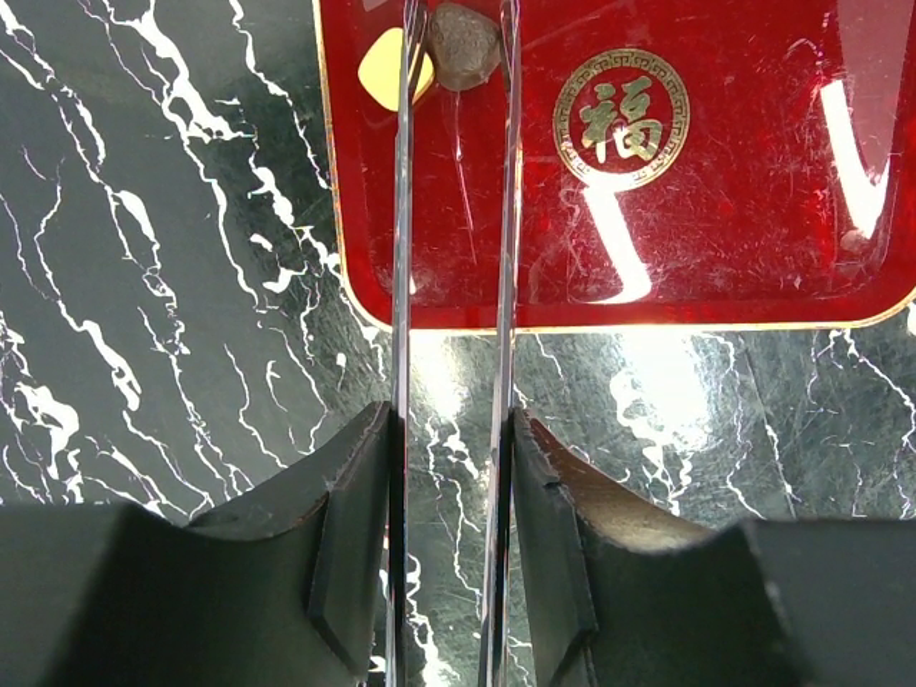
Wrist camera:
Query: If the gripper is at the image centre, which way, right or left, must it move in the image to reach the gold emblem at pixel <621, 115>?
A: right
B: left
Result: A
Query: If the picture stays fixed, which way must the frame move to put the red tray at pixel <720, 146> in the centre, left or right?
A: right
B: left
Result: A
